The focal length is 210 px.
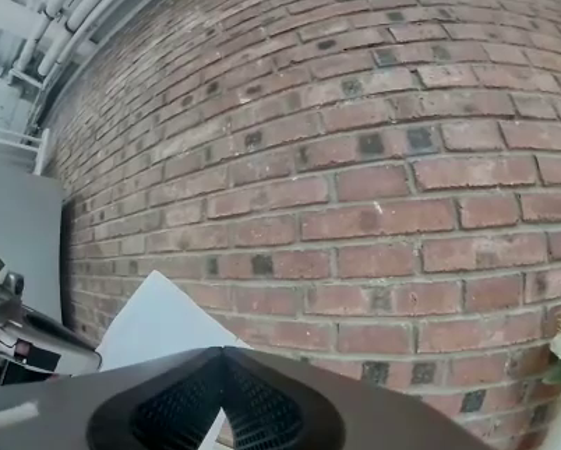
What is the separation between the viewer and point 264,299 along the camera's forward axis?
0.343 m

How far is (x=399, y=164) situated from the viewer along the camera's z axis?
0.314 meters

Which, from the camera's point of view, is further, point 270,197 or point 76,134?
point 76,134

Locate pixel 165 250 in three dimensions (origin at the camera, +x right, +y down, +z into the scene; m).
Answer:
(-0.255, 0.055, 0.421)

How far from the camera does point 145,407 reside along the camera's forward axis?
0.040 m

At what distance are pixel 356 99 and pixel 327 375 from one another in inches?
15.74

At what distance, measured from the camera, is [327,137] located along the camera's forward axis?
351 millimetres

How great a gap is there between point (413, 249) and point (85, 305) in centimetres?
93.5

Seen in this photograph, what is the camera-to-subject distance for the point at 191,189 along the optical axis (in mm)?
419

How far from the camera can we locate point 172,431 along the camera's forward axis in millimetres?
49

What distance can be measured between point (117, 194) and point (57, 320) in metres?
0.550

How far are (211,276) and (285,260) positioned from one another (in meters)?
0.148

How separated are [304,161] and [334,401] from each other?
0.342 m

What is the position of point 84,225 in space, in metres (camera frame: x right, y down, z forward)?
(-0.702, -0.016, 0.560)

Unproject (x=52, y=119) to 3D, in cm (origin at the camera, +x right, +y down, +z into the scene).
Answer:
(-172.0, -93.2, 98.7)

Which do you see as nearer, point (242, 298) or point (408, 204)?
point (408, 204)

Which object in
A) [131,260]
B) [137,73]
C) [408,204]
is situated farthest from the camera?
[137,73]

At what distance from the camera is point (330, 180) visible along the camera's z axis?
0.341m

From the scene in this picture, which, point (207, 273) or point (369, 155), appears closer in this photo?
point (369, 155)

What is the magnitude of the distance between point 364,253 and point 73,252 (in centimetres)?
97.2

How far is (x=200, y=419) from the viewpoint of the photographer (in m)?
0.066

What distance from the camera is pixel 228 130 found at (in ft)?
1.347

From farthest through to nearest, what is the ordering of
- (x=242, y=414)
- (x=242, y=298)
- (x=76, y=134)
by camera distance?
(x=76, y=134) > (x=242, y=298) > (x=242, y=414)
